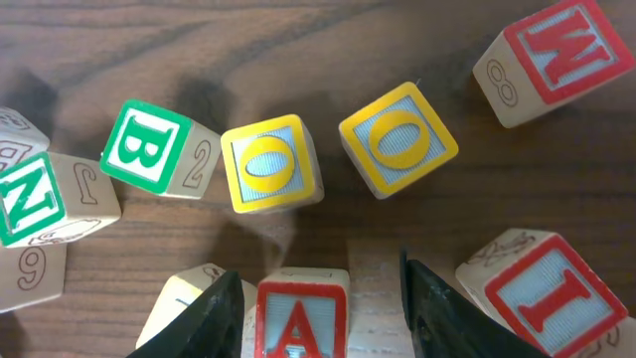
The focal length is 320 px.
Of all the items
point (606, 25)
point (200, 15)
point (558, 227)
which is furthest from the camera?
point (200, 15)

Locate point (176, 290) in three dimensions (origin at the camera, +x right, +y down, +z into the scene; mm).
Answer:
(-47, 39, 109)

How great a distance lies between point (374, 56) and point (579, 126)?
88mm

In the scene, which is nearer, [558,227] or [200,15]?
[558,227]

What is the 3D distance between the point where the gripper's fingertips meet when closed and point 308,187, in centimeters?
3.5

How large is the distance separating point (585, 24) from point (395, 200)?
0.085 metres

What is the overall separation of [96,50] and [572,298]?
222mm

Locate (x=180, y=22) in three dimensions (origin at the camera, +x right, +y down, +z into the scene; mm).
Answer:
(-66, -76, 157)

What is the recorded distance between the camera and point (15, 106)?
164mm

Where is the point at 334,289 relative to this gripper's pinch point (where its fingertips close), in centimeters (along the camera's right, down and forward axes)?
(0.6, 0.1, 0.8)

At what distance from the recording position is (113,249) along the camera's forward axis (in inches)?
5.79

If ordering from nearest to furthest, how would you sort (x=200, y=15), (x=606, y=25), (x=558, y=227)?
(x=606, y=25) < (x=558, y=227) < (x=200, y=15)

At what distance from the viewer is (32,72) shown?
6.50 inches

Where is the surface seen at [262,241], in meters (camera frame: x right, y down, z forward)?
(-0.022, 0.027, 0.139)

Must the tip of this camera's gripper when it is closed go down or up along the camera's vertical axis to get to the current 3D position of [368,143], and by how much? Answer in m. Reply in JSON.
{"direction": "up", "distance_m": 0.046}

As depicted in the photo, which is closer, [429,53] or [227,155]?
[227,155]

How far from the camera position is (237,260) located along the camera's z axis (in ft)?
0.456

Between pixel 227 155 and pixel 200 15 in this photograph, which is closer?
pixel 227 155

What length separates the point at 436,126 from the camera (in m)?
0.105

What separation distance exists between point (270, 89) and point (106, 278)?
11.4cm

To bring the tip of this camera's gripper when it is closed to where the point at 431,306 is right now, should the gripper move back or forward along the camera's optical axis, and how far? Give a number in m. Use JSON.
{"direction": "back", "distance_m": 0.017}

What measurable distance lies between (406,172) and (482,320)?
0.053 meters

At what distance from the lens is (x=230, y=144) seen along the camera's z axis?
114 mm

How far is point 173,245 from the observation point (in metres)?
0.144

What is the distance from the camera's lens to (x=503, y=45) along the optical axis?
0.355 ft

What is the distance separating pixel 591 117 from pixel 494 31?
0.052m

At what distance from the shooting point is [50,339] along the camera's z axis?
14.6 cm
